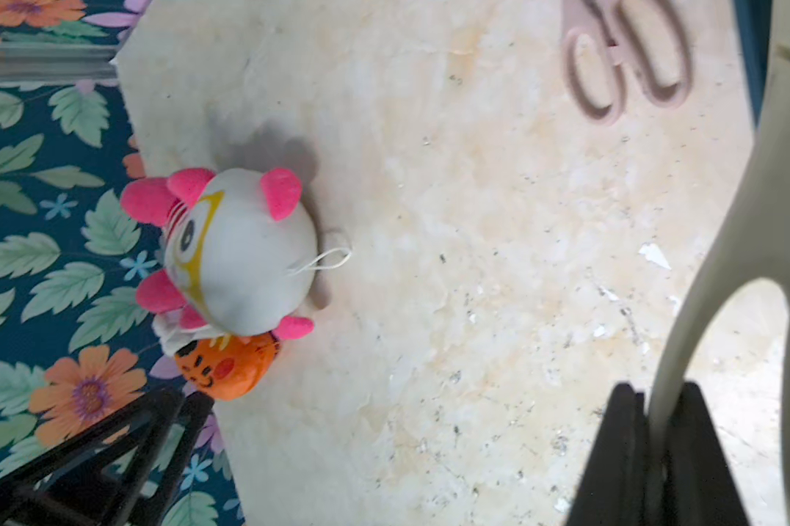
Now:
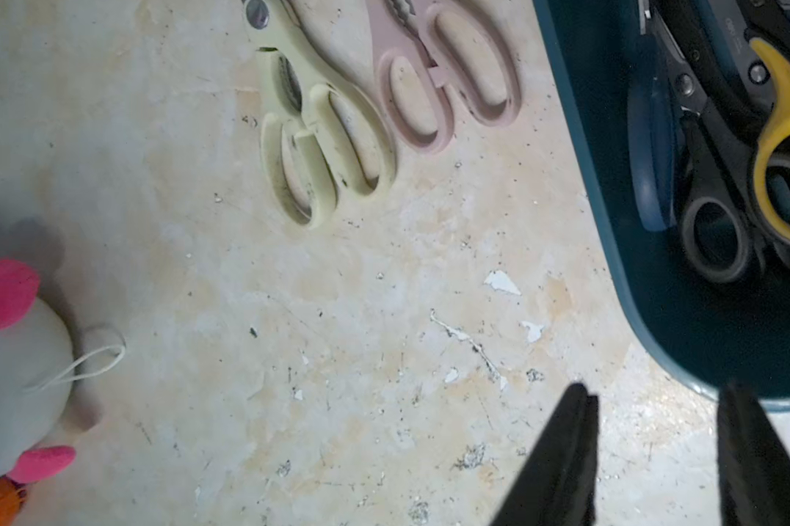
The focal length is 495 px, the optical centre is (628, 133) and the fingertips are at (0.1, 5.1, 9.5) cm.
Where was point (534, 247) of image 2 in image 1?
[688, 227]
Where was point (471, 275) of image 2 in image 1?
[627, 243]
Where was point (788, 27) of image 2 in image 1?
out of view
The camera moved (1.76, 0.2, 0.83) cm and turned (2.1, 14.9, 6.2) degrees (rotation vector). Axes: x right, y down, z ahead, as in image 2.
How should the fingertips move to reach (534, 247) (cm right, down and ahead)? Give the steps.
Same point in image 1: (688, 227)
Lens distortion: small
With the camera's turn undone = (688, 227) rotated by (-2.1, -14.9, -6.2) degrees = (570, 246)
Disparity in x = 570 - 534 = 36 px
Pixels from centre = 570 - 628 = -58 px
Depth = (focal length × move right - pixels from centre × move ahead) / disparity = (495 × 1.76 - (-58) × 0.83) / 36 = (871.2 - (-48.14)) / 36 = 919.34 / 36 = 25.5 cm
Right of the camera ≈ -4.9 cm
Down from the camera ≈ 5.5 cm
From the fingertips = (right, down, depth) - fingertips = (-4.9, 5.5, 25.5) - (0.1, 5.1, 9.5) = (-5.0, 0.4, 16.0) cm
Is that point where the fingertips would close? no
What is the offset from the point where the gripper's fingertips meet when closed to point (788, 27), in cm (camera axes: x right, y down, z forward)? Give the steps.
Same point in image 1: out of view, so can't triangulate
Depth by eye ≈ 19.0 cm
Right of the camera ≈ 6.1 cm
Down from the camera ≈ -3.8 cm
From the fingertips = (right, down, depth) - fingertips = (6.1, -3.8, 19.0) - (0.1, 5.1, 9.5) = (6.0, -8.9, 9.5) cm
Is that point where the fingertips would close? no
